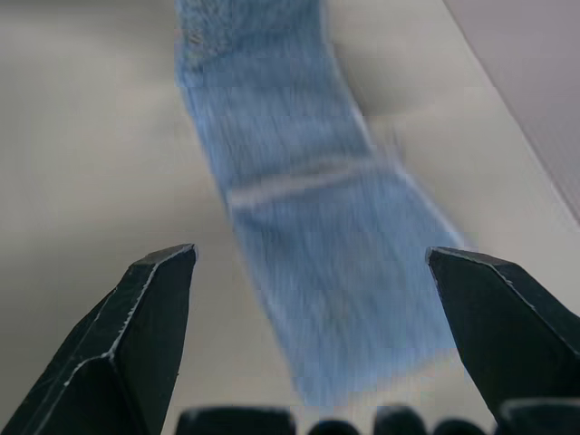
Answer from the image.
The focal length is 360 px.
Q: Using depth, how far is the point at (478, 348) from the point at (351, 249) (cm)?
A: 12.2
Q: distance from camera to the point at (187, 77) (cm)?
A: 22.8
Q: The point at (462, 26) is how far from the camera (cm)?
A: 29.1
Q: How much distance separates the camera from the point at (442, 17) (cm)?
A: 28.9
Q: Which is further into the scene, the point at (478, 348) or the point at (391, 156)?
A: point at (391, 156)
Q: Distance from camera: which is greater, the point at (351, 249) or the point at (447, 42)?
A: point at (447, 42)
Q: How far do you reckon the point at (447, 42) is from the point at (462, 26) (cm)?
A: 2.7
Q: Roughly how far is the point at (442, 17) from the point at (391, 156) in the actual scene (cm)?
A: 15.1
